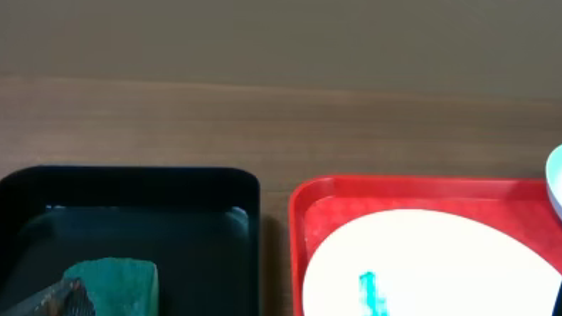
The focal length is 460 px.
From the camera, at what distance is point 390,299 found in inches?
12.24

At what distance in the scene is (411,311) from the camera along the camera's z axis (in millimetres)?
304

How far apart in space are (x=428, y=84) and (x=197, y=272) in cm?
42.9

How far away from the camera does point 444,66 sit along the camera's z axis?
0.604m

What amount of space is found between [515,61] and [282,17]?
32.6 cm

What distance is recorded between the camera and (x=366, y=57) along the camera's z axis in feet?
1.954

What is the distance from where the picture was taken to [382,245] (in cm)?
34.3

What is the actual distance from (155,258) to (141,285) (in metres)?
0.057

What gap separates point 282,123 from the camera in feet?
1.734

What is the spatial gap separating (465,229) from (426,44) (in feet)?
1.047

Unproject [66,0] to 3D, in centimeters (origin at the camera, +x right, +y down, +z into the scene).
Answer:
(-24.7, -18.3, 55.1)

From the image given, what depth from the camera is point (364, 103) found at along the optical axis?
0.585 m

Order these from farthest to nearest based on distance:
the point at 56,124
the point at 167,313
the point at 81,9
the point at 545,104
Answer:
the point at 545,104
the point at 81,9
the point at 56,124
the point at 167,313

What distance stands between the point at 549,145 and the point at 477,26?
180mm

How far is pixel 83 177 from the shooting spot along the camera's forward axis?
14.33 inches

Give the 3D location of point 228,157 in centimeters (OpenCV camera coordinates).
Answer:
(-5.1, -0.1, 46.5)

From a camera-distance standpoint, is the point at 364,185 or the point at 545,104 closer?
the point at 364,185

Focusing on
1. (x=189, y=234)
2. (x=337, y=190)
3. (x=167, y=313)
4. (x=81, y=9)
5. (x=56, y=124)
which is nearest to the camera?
(x=167, y=313)

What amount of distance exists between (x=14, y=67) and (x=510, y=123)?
622 mm

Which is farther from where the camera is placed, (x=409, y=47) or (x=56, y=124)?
(x=409, y=47)

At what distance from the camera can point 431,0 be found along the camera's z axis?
55.6 cm

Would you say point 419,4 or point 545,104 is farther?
point 545,104

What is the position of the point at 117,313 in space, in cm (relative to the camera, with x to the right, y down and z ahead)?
(-9.0, 8.6, 26.8)
